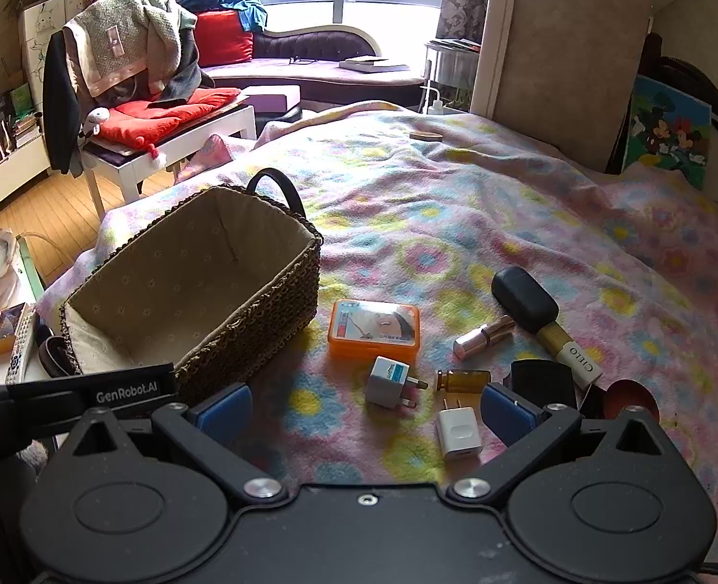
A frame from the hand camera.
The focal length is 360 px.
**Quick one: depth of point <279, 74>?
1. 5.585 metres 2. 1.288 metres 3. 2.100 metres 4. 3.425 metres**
2

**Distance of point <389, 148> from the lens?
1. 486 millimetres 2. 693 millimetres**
2

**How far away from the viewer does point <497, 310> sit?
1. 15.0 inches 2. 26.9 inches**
1

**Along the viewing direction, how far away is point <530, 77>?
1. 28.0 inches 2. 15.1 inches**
1

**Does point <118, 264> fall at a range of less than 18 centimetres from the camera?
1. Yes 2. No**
2

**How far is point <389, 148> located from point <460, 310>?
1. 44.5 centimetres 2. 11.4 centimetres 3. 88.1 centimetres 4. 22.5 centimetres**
1

